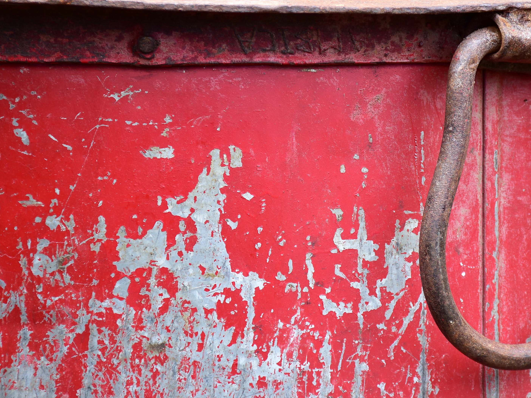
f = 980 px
Q1. What is the depth value of the u-shaped handle loop, in mm?
A1. The u-shaped handle loop sits about 378mm away.

Q2. Judging from the image, how far is the u-shaped handle loop at (448, 195) from the point at (110, 154), in mm?
A2. It's about 137mm.

Q3. How far off is the point at (105, 166) from whoever took this picture, in mm?
A3. The depth is 394mm.

